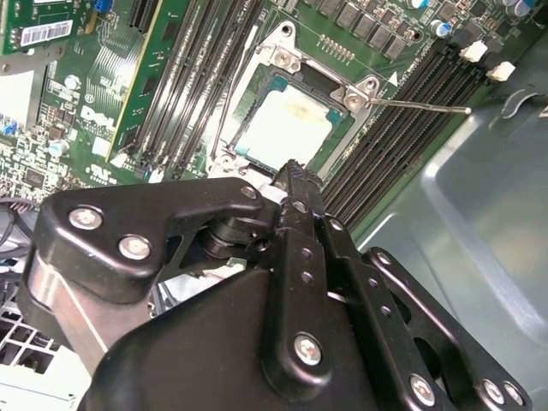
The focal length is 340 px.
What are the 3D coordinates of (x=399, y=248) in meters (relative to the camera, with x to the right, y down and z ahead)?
(0.079, 0.028, 0.212)

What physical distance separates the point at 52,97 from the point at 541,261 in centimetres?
26.0

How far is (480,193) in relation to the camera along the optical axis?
17.8 centimetres

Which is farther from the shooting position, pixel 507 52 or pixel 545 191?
pixel 507 52

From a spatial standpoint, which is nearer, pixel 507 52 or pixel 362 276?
pixel 362 276

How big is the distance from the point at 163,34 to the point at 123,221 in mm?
121

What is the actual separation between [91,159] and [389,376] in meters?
0.217

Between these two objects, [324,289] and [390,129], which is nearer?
[324,289]

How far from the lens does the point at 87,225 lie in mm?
68

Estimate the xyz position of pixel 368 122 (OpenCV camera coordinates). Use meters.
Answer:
(0.058, -0.049, 0.204)

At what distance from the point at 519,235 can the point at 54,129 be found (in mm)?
254

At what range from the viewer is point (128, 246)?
0.068m

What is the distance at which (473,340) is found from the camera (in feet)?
0.317

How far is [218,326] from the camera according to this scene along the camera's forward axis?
2.55 inches

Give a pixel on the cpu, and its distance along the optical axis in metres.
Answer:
(288, 124), 0.197 metres

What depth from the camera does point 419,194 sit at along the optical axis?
0.216 meters

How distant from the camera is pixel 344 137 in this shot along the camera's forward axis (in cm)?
20.9

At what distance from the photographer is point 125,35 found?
17.9 cm
